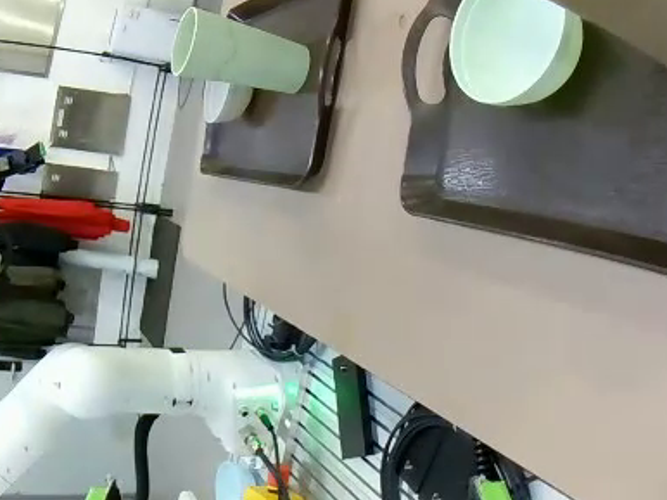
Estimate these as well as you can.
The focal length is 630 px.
- quick check: the spot at 225,222 or the spot at 149,76 closer to cam? Answer in a sentence.
- Of the spot at 225,222 and the spot at 149,76, the lower depth value goes to the spot at 225,222.
- Compute the depth of the mint green bowl at 514,38 in camera coordinates. (in centimeters) Answer in a sentence.
- From where the picture was taken, the mint green bowl at 514,38 is about 41.7 cm away.
- Say the depth of the spot at 619,97. (in centimeters) Answer in a sentence.
- The camera depth at the spot at 619,97 is 38.9 cm.
- Estimate how far the mint green bowl at 514,38 lies from the spot at 225,222 in the physical scene. (in centimeters) Answer in a sentence.
- distance from the spot at 225,222 to the mint green bowl at 514,38 is roughly 64.1 cm
- How far is the spot at 512,80 from me, looking through this camera? (in centimeters) Answer in a sentence.
- The camera depth at the spot at 512,80 is 41.1 cm.
